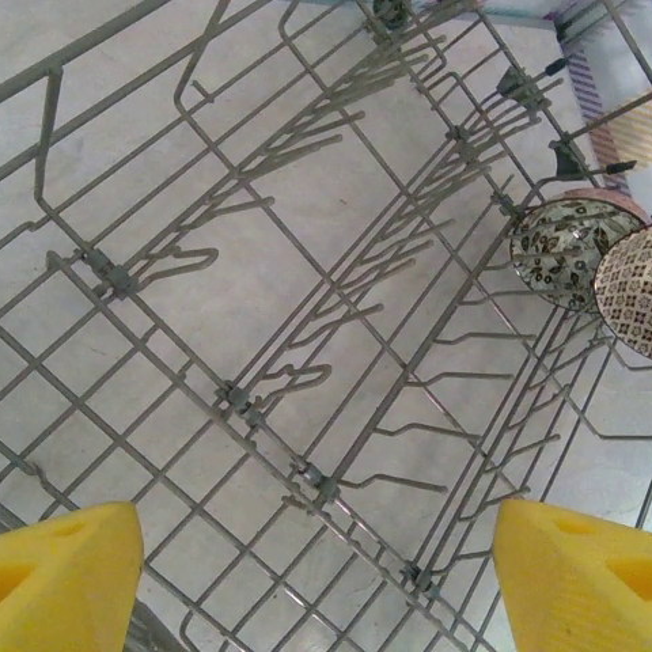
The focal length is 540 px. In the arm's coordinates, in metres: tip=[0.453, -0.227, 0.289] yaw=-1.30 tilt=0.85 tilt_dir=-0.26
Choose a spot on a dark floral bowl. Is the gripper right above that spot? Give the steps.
Dark floral bowl: at (572, 249)
Where the gripper would land: (97, 484)
Gap right in the image ≈ 0.338 m
Gap up in the image ≈ 0.178 m
Image right, in the arm's axes = (cos(yaw), sin(yaw)) = (cos(-1.30), sin(-1.30)) = (0.267, -0.964)
Image up, in the arm's axes = (-sin(yaw), cos(yaw)) = (0.964, 0.267)
Move = gap right · image right + gap up · image up = 0.338 · (0.267, -0.964) + 0.178 · (0.964, 0.267) = (0.262, -0.278) m
Goal = tip + move = (0.453, -0.227) + (0.262, -0.278) = (0.715, -0.505) m
Distance to move = √(0.262² + (-0.278)²) = 0.382 m
Lined up (within 0.02 m)? 0.382 ≥ 0.02, so no
